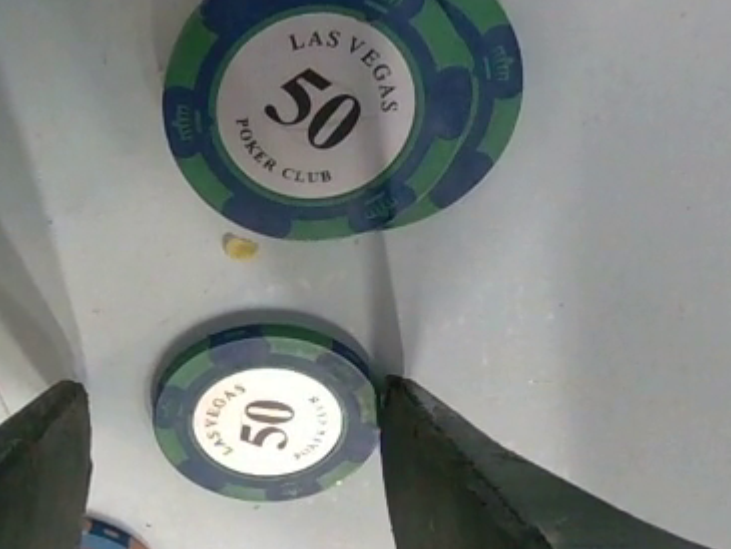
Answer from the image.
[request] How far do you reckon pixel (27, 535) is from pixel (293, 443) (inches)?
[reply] I'd say 2.5 in.
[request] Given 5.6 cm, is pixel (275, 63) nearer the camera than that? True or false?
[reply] False.
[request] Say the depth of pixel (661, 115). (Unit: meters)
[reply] Around 0.127 m.
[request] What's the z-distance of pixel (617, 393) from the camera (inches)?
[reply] The depth is 6.2 in.
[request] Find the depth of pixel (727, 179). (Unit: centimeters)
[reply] About 13.5 cm from the camera.
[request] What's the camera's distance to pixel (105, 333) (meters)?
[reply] Pixel (105, 333) sits about 0.138 m away.
